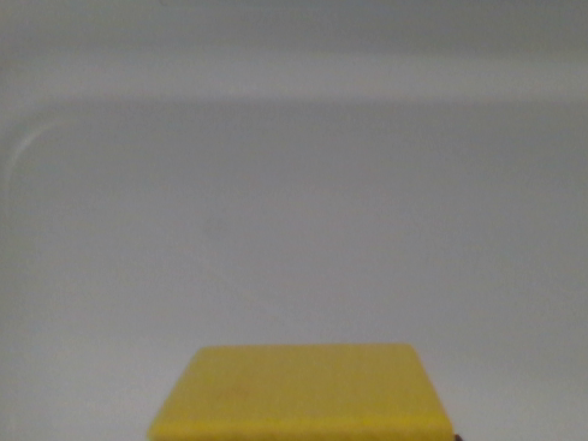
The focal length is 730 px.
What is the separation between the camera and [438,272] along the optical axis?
38.6 cm

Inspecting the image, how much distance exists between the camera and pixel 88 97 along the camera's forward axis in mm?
384

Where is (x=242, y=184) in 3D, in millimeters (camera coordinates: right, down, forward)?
(-27, -19, 386)

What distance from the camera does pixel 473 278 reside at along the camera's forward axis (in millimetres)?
385

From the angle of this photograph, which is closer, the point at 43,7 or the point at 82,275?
the point at 43,7

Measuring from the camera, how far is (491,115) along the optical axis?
0.374 m

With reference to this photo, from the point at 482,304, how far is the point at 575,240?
57 millimetres

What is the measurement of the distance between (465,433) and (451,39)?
0.207m

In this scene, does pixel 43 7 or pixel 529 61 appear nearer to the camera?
pixel 43 7

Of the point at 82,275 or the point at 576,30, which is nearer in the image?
the point at 576,30

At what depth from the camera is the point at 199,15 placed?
332mm

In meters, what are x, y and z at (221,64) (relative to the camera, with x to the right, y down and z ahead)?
(-0.037, -0.080, 0.376)

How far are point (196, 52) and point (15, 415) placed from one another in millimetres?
219

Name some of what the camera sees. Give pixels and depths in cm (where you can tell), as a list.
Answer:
- pale grey-white tray (314, 154): 38.2 cm
- yellow cube (302, 419)

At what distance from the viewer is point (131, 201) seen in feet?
1.280

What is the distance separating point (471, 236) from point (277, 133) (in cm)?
11.5

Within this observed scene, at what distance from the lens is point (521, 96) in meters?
0.372

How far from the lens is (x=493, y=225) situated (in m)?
0.381
